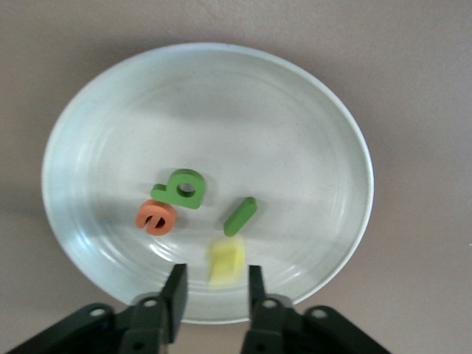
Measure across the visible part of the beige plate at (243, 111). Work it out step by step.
Physical size: about 19.4 cm
Edges: (50, 134), (365, 230)
Apparent size = sqrt((365 - 50)^2 + (230 - 134)^2) = 329 px
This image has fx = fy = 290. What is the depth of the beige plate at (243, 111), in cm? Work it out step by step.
Distance from the camera = focal length * physical size / apparent size = 290 * 19.4 / 329 = 17.1 cm
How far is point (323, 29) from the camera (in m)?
0.156
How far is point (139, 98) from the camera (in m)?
0.159
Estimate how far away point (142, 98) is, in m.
0.160
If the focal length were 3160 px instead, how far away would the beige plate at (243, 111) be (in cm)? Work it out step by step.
Distance from the camera = focal length * physical size / apparent size = 3160 * 19.4 / 329 = 186.3 cm
